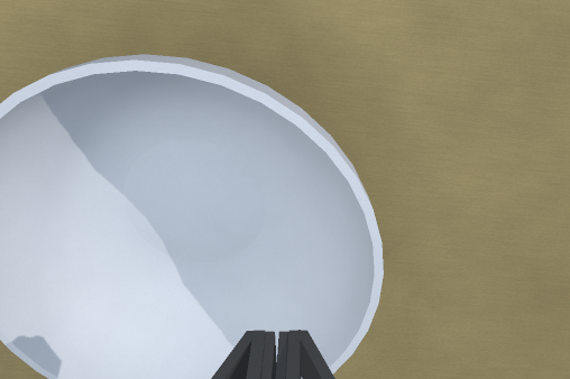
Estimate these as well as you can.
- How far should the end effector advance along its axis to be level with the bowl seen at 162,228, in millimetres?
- 91 millimetres.
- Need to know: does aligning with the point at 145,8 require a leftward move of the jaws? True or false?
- True.
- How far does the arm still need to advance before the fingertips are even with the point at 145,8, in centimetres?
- 9.5 centimetres.
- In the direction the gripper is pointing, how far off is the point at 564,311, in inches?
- 3.5 inches.
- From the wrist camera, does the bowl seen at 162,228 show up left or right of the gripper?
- Left.
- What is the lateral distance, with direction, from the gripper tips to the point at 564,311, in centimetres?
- Right 11.9 centimetres.
